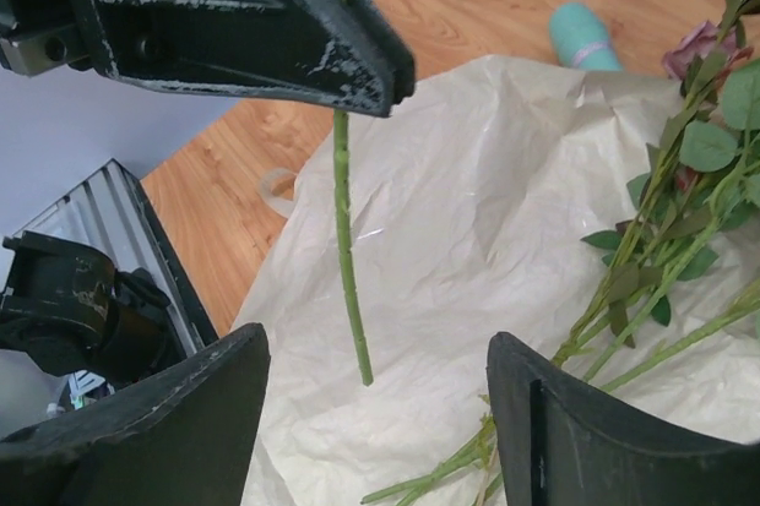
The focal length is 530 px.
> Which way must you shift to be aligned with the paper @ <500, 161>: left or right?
Right!
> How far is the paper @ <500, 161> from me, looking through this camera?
It's 40.4 centimetres away.
